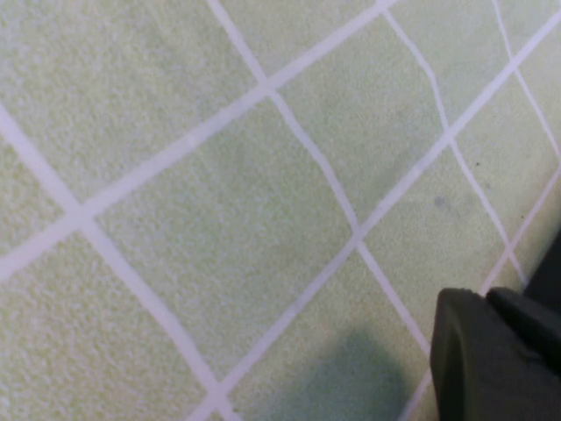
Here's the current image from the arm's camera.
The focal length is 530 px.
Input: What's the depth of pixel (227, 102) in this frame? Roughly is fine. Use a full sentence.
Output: The depth at pixel (227, 102) is 10 cm.
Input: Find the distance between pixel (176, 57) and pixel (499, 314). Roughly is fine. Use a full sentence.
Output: The segment joining pixel (176, 57) and pixel (499, 314) has a length of 8 cm.
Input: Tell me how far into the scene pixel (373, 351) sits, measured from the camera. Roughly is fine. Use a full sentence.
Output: Relative to the camera, pixel (373, 351) sits at a depth of 12 cm.
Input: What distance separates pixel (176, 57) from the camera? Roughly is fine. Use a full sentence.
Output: The depth at pixel (176, 57) is 10 cm.
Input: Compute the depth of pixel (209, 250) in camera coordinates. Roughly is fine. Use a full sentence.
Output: The distance between the lens and pixel (209, 250) is 10 cm.
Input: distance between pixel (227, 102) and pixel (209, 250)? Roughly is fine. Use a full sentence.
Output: In the real scene, pixel (227, 102) and pixel (209, 250) are separated by 3 cm, point to point.
